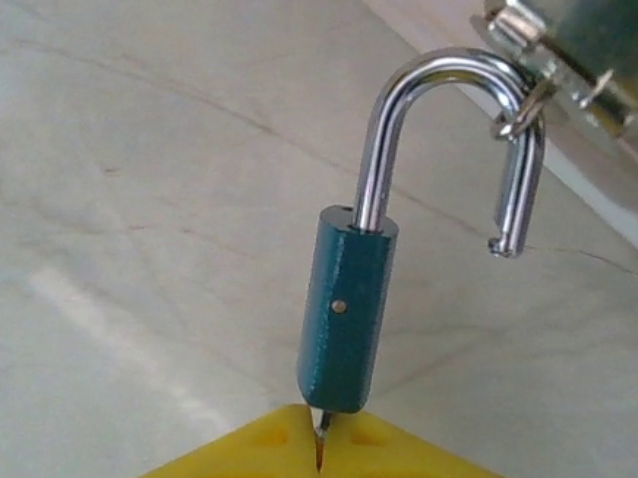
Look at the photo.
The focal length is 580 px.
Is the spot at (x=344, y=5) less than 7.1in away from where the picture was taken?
yes
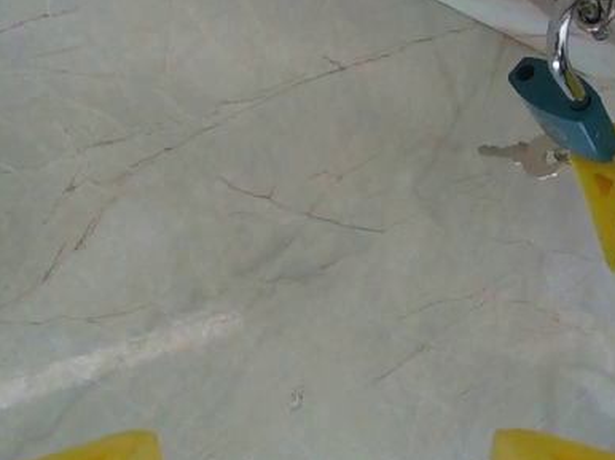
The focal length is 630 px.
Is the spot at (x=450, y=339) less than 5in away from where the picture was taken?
no
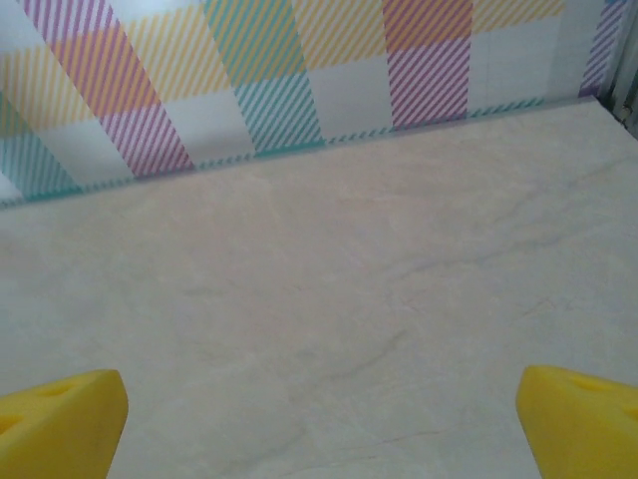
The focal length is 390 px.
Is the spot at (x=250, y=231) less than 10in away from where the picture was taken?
no
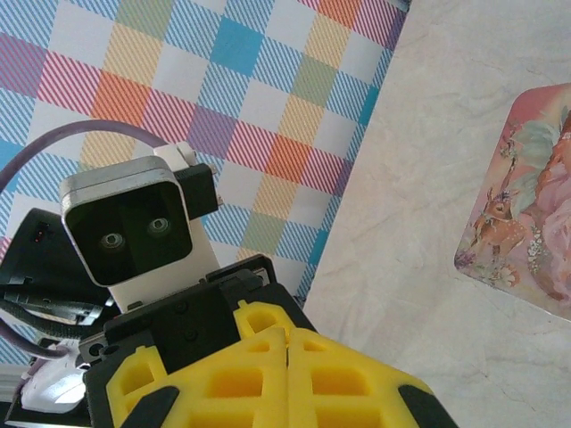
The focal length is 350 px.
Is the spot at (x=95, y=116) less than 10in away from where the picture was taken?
no
